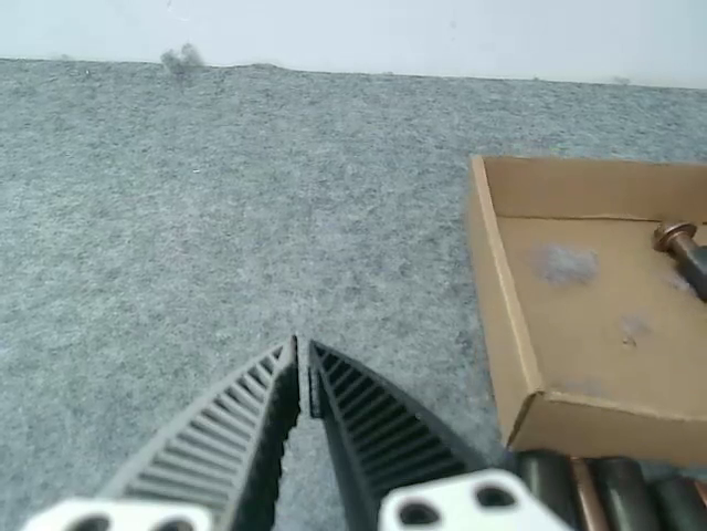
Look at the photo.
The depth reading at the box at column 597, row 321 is 236 mm.
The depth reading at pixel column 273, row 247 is 257 mm.
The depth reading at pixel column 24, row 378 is 204 mm.
